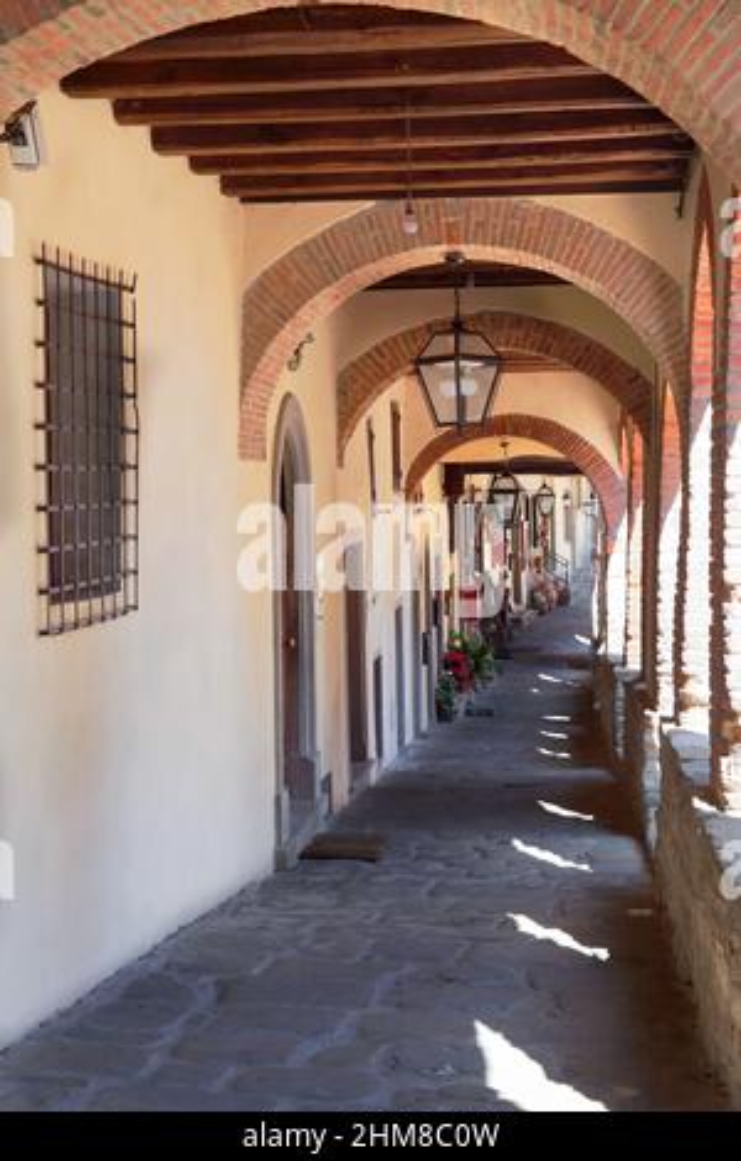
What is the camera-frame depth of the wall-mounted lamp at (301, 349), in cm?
979.7
